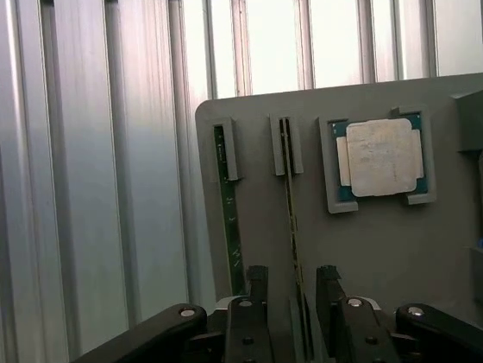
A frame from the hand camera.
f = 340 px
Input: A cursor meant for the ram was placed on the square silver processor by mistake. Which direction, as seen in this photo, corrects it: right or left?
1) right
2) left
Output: 2)
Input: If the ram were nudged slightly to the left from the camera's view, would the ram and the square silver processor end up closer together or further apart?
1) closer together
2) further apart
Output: 2)
